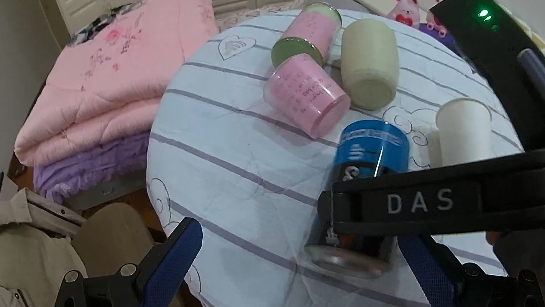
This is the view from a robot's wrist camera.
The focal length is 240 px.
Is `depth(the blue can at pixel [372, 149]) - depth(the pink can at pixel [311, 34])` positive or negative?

negative

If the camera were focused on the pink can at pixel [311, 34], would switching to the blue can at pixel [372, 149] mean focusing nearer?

yes

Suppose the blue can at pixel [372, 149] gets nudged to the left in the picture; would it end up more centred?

yes

